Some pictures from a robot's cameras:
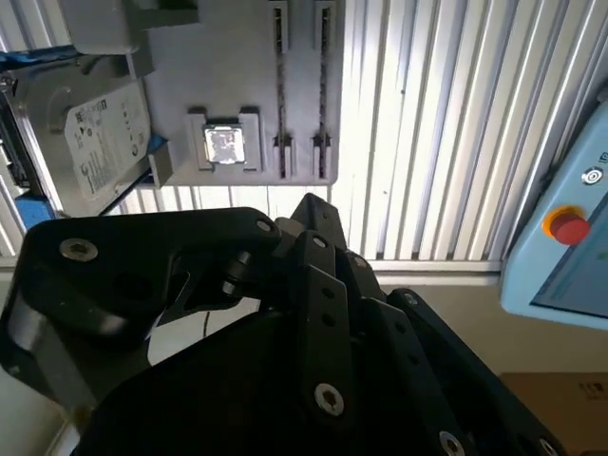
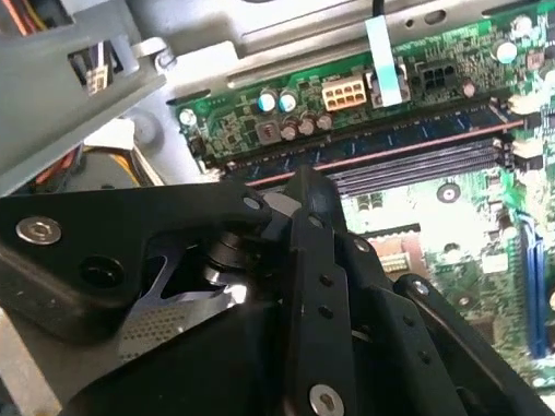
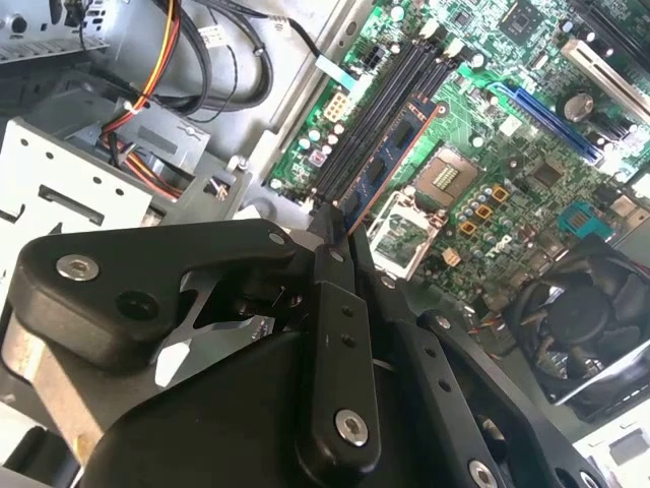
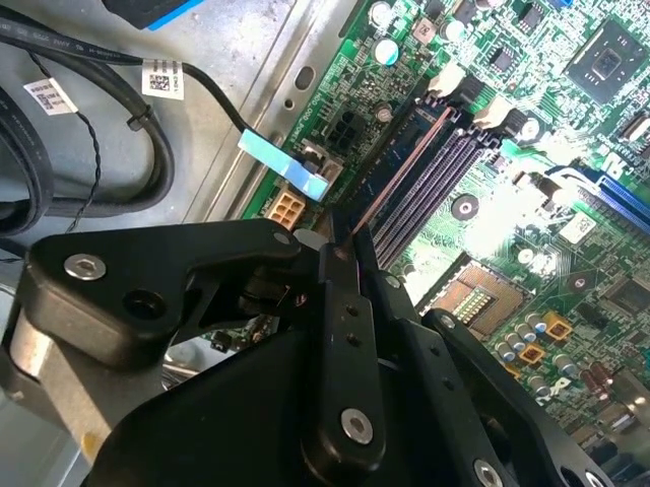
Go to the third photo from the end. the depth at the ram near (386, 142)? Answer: Somewhere near 18.5 centimeters.
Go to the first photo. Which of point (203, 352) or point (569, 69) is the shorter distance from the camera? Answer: Point (203, 352), it seems.
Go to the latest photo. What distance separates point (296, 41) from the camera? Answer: The depth is 15.4 centimeters.
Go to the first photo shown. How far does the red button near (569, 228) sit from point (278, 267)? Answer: Roughly 34.0 centimeters.
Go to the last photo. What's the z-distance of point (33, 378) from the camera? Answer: I'd say 7.1 centimeters.
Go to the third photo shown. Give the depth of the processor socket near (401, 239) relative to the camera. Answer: About 35.3 centimeters.
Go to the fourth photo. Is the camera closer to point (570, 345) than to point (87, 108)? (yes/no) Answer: No
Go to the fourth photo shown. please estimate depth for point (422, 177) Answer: 16.1 centimeters from the camera.
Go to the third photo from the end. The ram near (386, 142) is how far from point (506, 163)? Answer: Approximately 6.0 centimeters.
